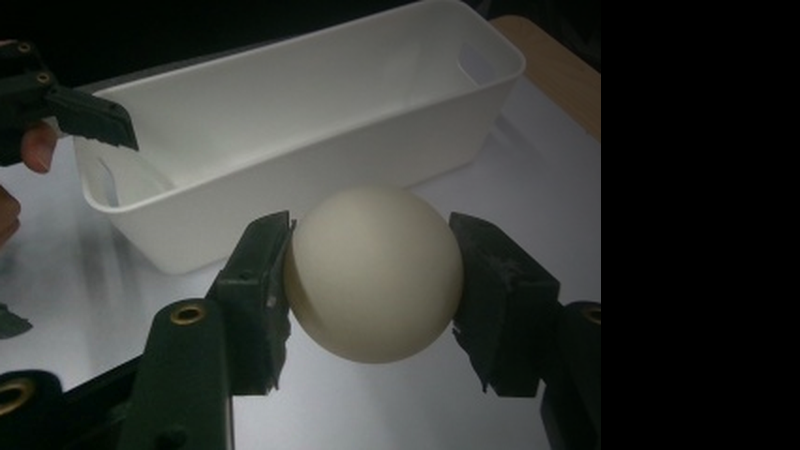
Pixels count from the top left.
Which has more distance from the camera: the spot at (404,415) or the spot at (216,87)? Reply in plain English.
It's the spot at (216,87).
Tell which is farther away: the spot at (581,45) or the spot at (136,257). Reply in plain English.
The farther one is the spot at (581,45).
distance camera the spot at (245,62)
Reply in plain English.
Somewhere near 274 mm.
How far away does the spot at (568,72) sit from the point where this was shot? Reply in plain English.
Its depth is about 413 mm.
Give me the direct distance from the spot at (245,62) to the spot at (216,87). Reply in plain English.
26 mm
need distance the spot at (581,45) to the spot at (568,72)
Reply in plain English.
About 1232 mm, straight-line.
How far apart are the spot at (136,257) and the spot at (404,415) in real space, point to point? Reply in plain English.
They're about 212 mm apart.
